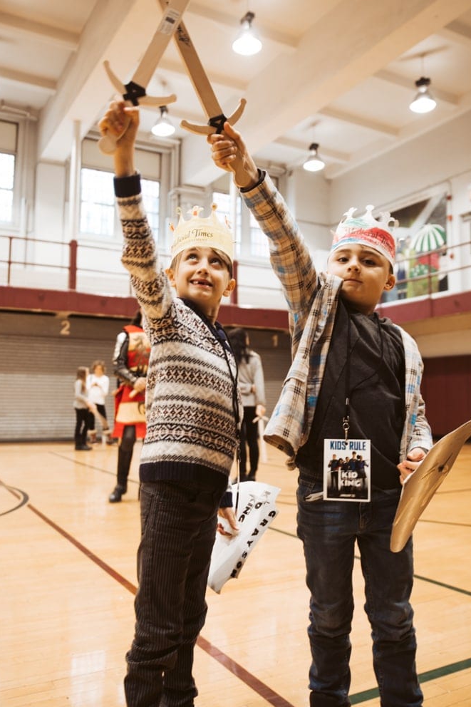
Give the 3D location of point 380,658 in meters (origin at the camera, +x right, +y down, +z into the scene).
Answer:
(0.39, 0.82, 1.56)

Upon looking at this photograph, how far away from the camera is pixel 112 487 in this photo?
21.0 feet

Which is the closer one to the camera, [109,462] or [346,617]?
[346,617]

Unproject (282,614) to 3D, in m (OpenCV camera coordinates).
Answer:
(0.22, 1.19, 2.66)

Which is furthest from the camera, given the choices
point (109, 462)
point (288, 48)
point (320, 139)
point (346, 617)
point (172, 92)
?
point (320, 139)

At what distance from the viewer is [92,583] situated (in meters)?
3.06

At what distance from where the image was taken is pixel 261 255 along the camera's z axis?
17.5 m

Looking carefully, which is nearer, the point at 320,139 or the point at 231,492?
the point at 231,492

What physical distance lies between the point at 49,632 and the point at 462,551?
2.63 meters

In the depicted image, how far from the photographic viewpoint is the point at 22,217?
14757 millimetres

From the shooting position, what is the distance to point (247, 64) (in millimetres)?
12444

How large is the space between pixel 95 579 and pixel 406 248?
45.5ft

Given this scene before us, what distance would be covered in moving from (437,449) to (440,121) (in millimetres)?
15091

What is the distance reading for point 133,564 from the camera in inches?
136

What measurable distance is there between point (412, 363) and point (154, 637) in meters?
1.01

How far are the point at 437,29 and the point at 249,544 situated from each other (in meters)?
9.72

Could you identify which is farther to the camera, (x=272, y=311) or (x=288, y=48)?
(x=272, y=311)

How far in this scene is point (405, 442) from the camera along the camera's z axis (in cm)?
162

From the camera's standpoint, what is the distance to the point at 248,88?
13.1 meters

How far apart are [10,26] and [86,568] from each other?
36.5ft

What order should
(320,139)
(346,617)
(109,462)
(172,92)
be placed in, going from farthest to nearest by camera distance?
(320,139)
(172,92)
(109,462)
(346,617)

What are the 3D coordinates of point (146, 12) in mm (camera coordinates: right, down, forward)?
(-1368, -5237, 9038)

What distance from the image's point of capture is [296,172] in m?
17.3
